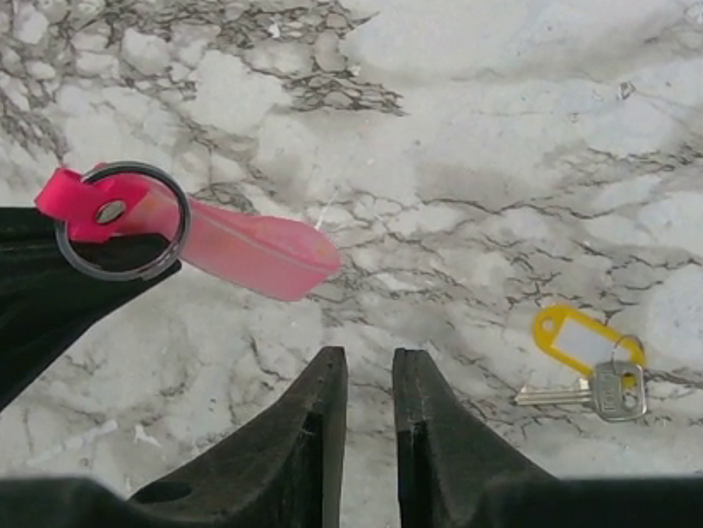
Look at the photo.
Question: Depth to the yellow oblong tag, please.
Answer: 28.5 centimetres

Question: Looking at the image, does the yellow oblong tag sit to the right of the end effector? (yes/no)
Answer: yes

